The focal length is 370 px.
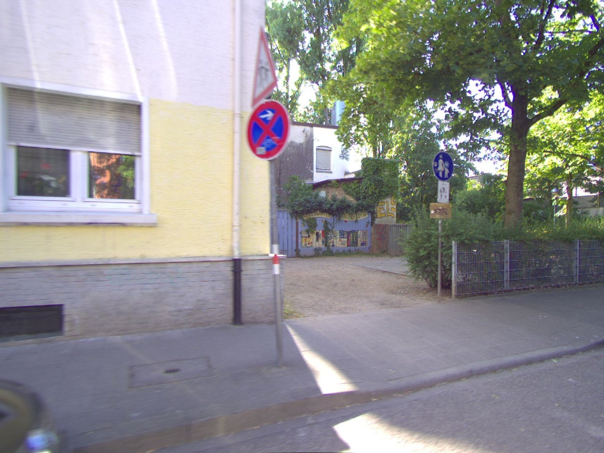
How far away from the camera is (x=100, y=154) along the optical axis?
545 centimetres

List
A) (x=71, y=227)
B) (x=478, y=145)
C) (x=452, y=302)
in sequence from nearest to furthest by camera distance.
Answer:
(x=71, y=227) → (x=452, y=302) → (x=478, y=145)

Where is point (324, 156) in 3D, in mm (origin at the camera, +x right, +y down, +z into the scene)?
(1479, -4487, 24638)

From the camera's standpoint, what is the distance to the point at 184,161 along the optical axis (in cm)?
531

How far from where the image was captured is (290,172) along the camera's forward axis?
66.0 ft

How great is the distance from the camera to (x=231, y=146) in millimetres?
5462

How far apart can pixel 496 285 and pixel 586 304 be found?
5.15 ft

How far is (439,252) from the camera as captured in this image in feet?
26.3

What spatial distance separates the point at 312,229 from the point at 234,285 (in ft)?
42.0

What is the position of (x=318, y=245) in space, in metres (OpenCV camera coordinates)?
(0.82, 0.88, 18.22)

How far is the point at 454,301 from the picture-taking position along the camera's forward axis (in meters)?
6.95

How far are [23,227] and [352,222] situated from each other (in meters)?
15.4

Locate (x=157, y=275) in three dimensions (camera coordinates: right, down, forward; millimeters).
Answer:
(-1915, 626, 5001)

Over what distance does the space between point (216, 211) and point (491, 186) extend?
96.9 feet

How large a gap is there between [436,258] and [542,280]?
10.1ft

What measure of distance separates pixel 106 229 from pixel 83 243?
30 cm

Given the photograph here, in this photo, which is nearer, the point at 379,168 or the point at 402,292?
the point at 402,292

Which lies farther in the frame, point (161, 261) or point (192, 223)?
point (192, 223)

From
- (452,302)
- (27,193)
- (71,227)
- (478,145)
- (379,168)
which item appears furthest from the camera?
(379,168)

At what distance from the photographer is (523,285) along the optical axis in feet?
27.1

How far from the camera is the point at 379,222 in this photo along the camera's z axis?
60.5 ft

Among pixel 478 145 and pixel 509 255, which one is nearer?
pixel 478 145

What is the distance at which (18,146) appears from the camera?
5.08 metres
